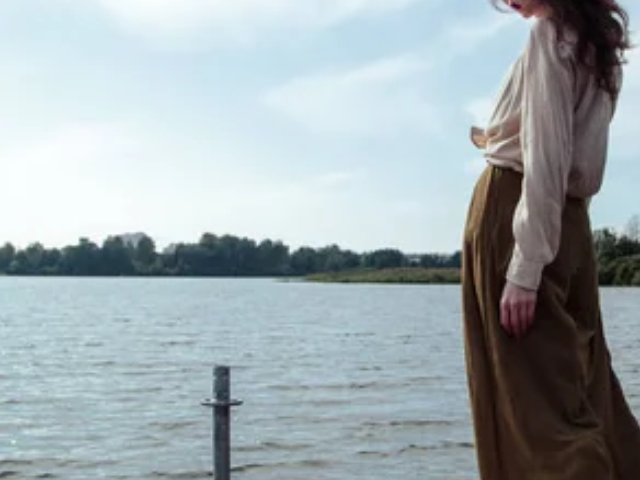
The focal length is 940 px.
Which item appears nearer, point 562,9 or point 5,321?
point 562,9

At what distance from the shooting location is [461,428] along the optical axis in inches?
419

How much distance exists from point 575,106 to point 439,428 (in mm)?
8641

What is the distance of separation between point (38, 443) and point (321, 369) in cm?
835

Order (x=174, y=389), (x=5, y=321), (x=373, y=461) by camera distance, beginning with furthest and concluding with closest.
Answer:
(x=5, y=321) > (x=174, y=389) > (x=373, y=461)

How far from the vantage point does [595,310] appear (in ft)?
8.32

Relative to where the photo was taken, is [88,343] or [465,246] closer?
[465,246]

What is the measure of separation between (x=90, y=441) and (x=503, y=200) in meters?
9.12

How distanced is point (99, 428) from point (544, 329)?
10.1 m

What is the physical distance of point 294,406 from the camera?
13.1 metres

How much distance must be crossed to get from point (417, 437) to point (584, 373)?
7860 mm

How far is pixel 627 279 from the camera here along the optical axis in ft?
187

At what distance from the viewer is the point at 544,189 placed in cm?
229

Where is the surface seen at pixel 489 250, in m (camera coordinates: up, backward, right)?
(-0.03, -2.46, 0.45)

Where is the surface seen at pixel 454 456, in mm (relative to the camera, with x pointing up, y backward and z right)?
(-2019, -8758, 1257)

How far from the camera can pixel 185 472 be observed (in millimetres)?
8761

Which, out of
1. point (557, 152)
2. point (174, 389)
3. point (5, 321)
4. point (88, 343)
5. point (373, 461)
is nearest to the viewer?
point (557, 152)

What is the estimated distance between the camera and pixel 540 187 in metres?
2.29

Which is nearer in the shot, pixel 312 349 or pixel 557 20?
pixel 557 20

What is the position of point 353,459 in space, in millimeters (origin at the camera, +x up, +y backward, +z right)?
(-2043, -8899, 327)

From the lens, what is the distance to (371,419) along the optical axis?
11.5m

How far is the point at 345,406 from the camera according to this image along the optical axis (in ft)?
42.3

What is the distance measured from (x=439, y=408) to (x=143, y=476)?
4.93 meters
